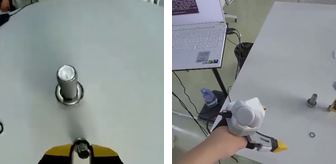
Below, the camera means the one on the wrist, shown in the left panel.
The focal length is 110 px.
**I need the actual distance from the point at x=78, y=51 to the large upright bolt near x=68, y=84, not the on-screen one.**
10.8 cm.

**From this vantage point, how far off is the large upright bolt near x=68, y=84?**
9.8 cm.

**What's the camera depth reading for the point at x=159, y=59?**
20.6 cm.

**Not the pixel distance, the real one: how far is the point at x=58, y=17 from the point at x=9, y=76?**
17.9 cm.

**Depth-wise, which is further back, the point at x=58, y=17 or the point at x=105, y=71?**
The point at x=58, y=17.

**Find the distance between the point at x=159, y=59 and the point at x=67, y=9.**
25.9 cm.

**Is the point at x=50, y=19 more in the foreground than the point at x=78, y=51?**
No.

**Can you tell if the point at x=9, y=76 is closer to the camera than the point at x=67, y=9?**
Yes.

